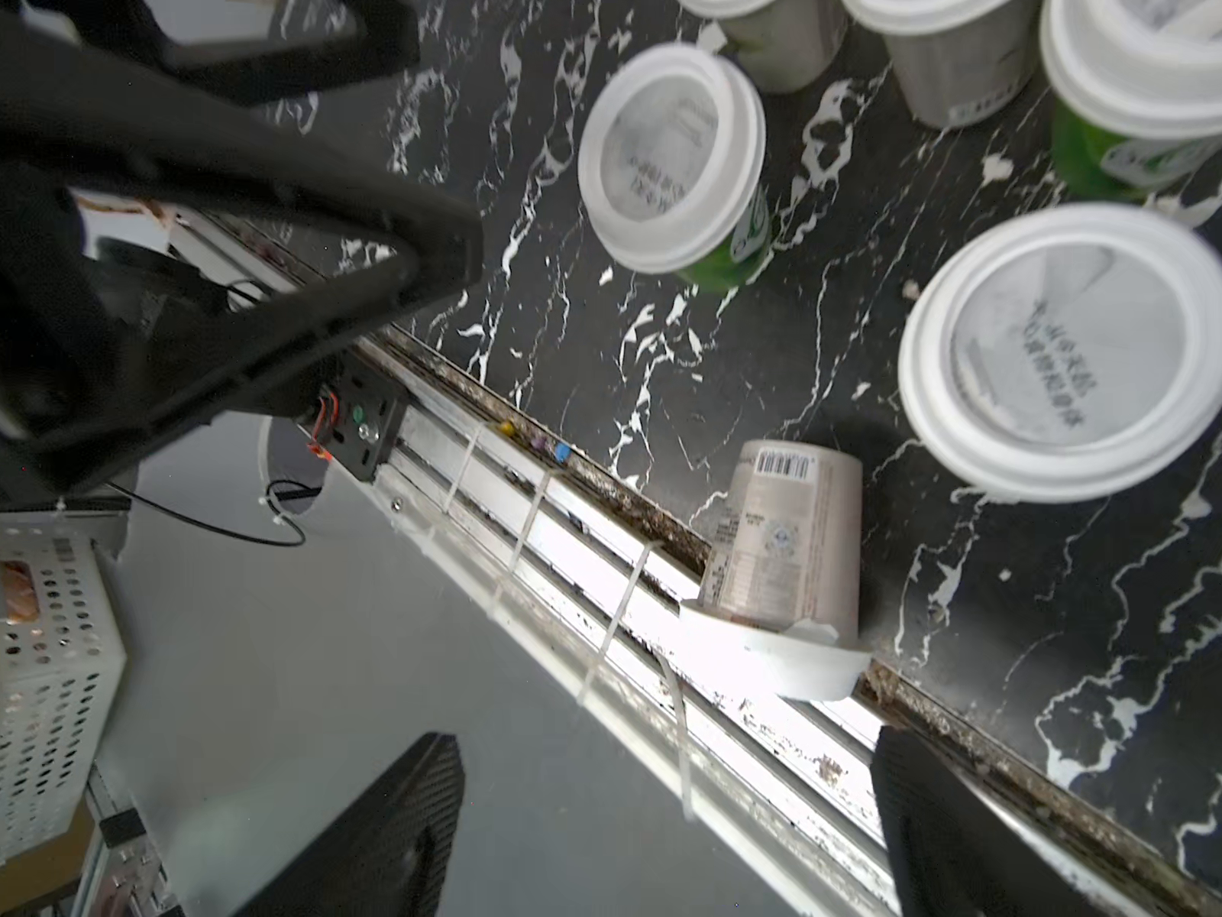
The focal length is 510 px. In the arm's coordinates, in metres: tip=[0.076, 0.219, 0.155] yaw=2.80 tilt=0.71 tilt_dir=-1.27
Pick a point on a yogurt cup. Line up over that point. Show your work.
Yogurt cup: pixel (671, 154)
Going straight down, the gripper lands at: (784, 651)
Gap right in the image: about -0.039 m
Gap up in the image: about 0.166 m
Image right, in the arm's axes = (cos(yaw), sin(yaw)) = (cos(2.80), sin(2.80)) = (-0.942, 0.335)
Image up, in the arm's axes = (-sin(yaw), cos(yaw)) = (-0.335, -0.942)
Move = gap right * image right + gap up * image up = -0.039 * (-0.942, 0.335) + 0.166 * (-0.335, -0.942) = (-0.019, -0.169) m
Goal = tip + move = (0.076, 0.219) + (-0.019, -0.169) = (0.057, 0.050) m
Length of the move = sqrt((-0.019)^2 + (-0.169)^2) = 0.170 m
Already lined up (within 0.02 m)? 0.170 >= 0.02, so no
